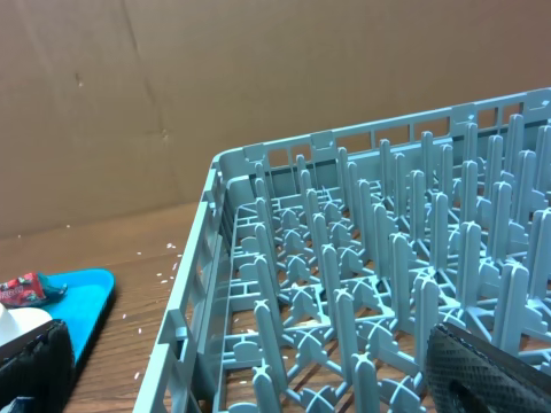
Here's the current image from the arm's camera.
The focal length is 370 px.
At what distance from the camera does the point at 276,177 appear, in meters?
roughly 0.53m

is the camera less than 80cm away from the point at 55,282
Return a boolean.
true

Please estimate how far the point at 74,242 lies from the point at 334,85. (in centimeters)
roughly 48cm

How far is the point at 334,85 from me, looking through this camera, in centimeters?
roughly 57cm

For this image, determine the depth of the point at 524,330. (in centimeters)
roughly 29cm

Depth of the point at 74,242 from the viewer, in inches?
roughly 23in

